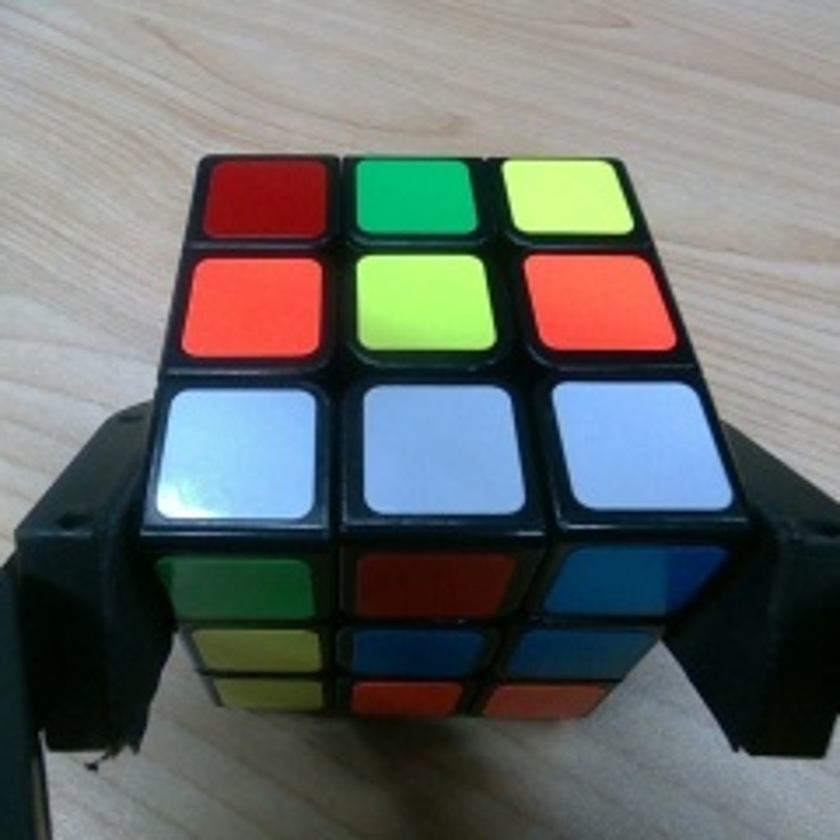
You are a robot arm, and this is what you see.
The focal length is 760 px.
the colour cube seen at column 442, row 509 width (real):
55 mm
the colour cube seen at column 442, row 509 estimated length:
78 mm
